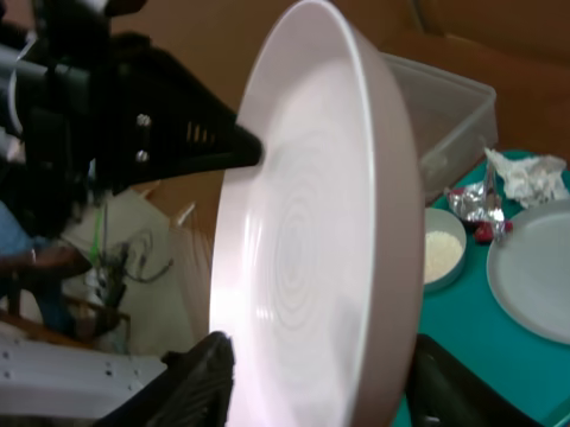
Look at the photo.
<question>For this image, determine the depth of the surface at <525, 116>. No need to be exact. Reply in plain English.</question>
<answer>Its depth is about 23 inches.</answer>
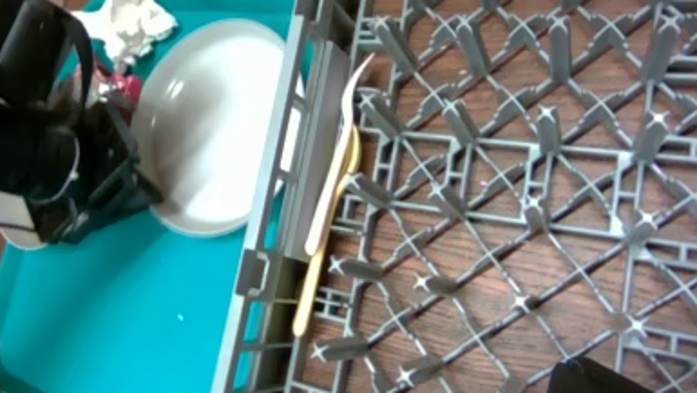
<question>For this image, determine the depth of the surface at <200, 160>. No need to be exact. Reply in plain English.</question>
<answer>Its depth is about 20 inches.</answer>
